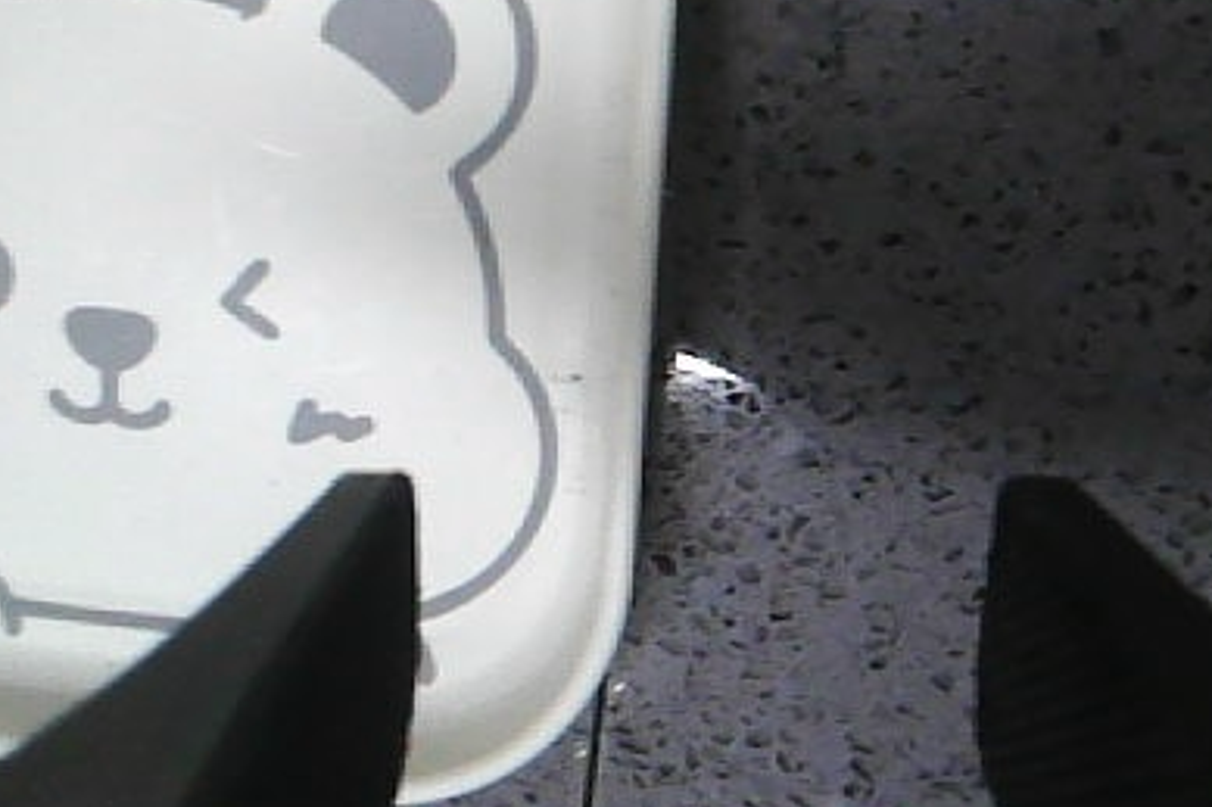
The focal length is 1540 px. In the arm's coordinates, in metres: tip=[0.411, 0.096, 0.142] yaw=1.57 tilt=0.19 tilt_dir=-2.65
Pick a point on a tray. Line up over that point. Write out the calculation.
Tray: at (194, 95)
Spot straight below the gripper: (753, 331)
Offset right in the picture ≈ -0.069 m
Offset up in the picture ≈ 0.026 m
Picture right, in the arm's axes = (cos(yaw), sin(yaw)) = (cos(1.57), sin(1.57)) = (0.001, 1.000)
Picture up, in the arm's axes = (-sin(yaw), cos(yaw)) = (-1.000, 0.001)
Move = offset right × picture right + offset up × picture up = -0.069 × (0.001, 1.000) + 0.026 × (-1.000, 0.001) = (-0.026, -0.069) m
Goal = tip + move = (0.411, 0.096) + (-0.026, -0.069) = (0.385, 0.027) m
Distance to move = √((-0.026)² + (-0.069)²) = 0.074 m
Lined up before the move (within 0.02 m)? 0.074 ≥ 0.02, so no
